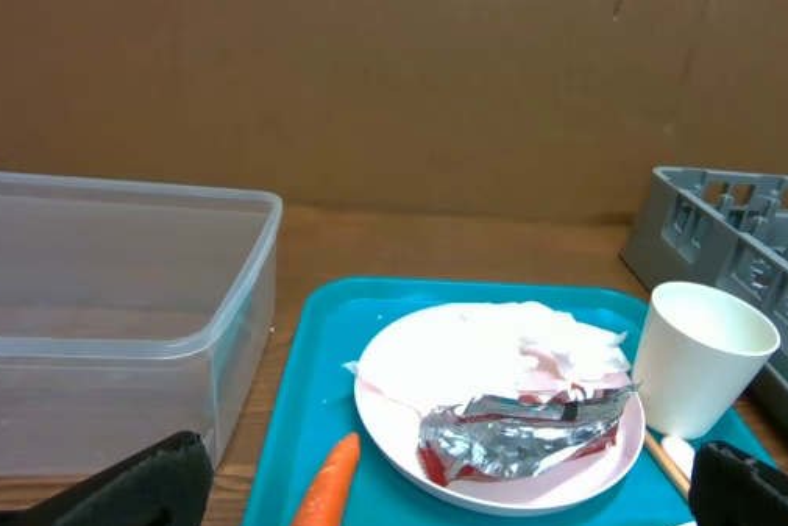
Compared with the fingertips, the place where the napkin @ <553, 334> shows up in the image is higher.
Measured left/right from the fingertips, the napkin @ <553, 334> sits 2.8 in to the right.
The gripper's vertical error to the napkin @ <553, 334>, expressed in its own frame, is 4.6 in down.
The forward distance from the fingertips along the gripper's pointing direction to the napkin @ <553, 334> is 9.1 in.
